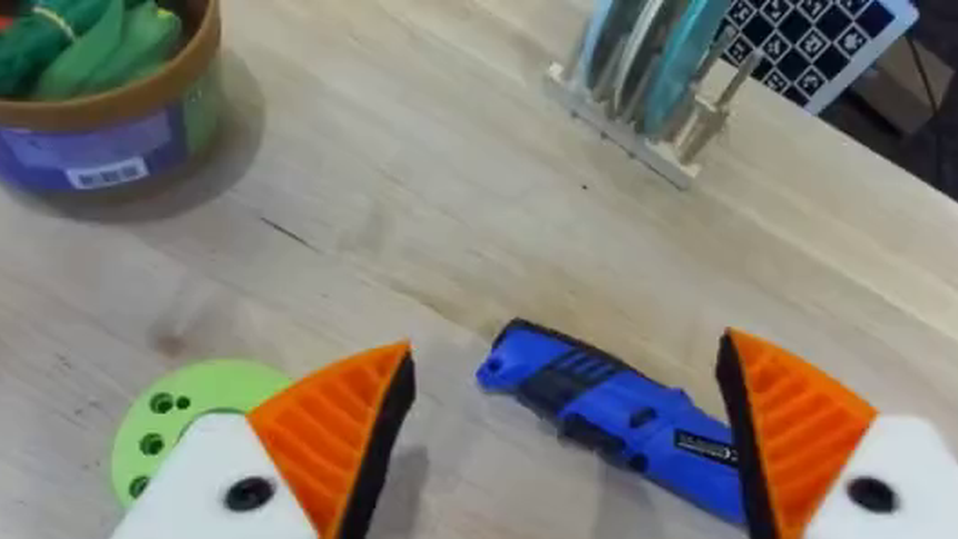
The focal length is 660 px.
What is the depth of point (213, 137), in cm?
36.4
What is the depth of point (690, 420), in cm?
35.9
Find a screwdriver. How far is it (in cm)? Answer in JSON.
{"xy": [615, 418], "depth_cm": 35.1}
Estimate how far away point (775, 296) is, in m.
0.461
